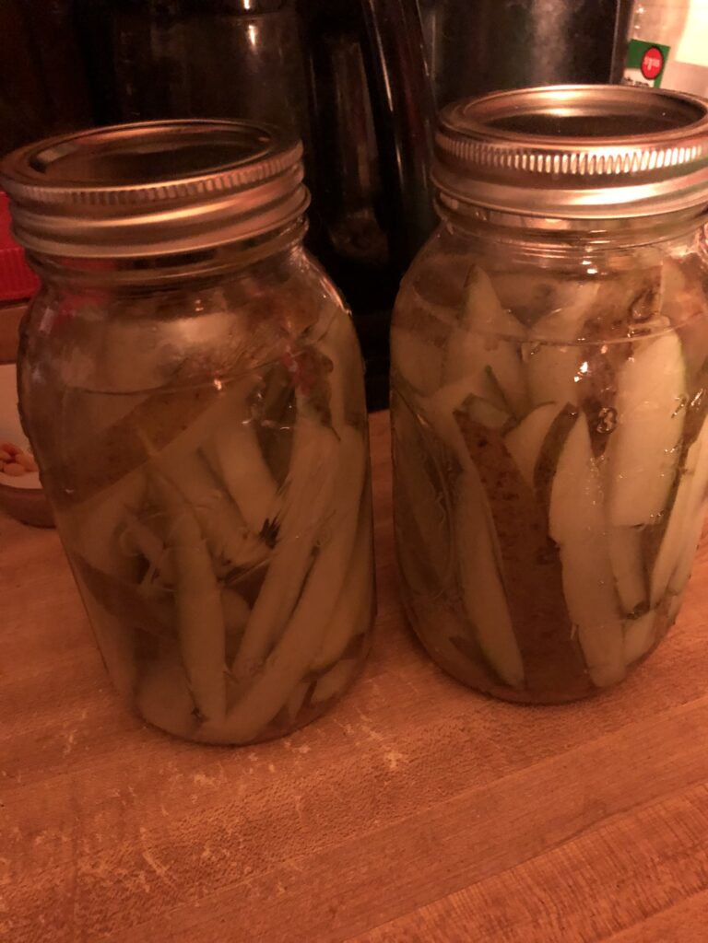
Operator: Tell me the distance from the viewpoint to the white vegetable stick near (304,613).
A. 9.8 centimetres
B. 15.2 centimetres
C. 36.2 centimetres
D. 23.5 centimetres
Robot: C.
